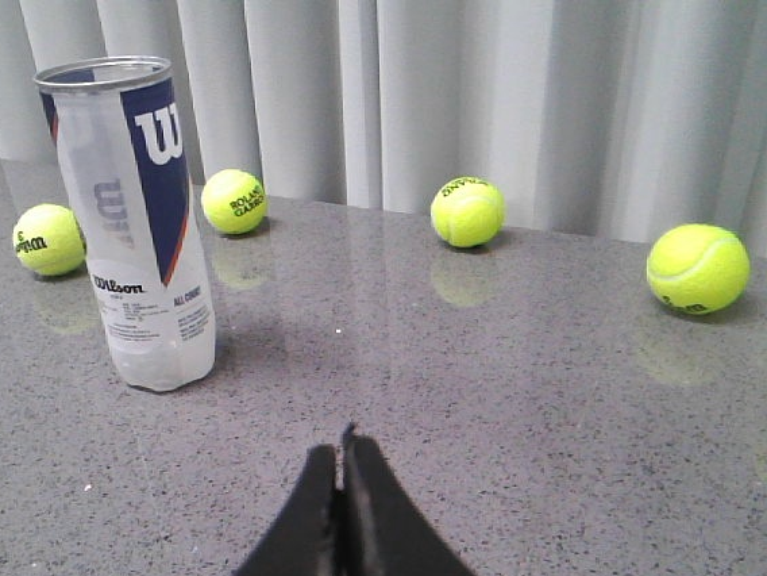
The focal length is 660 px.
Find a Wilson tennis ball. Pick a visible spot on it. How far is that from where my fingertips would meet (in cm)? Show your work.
Where the fingertips would meet: at (348, 491), depth ≈ 11.7 cm
Wilson tennis ball: at (697, 267), depth ≈ 48.0 cm
Ahead = object depth - fingertip depth = 48.0 - 11.7 = 36.3 cm
Right of the fingertips ≈ 25.9 cm
Down from the fingertips ≈ -6.2 cm
Straight-line distance = √(ahead² + right² + down²) = √(36.3² + 25.9² + (-6.2)²) = 45.0 cm
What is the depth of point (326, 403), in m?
0.436
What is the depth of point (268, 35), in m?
0.736
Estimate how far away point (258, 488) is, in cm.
36.9
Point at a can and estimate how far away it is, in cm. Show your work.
Position in the image: (112, 115)
Edges: (84, 236), (190, 207)
Size in pixels = √((190 - 84)² + (236 - 207)²) = 110 px
Real size ≈ 6.3 cm
Distance from the camera = focal length · real size / size in pixels = 660 · 6.3 / 110 = 37.8 cm
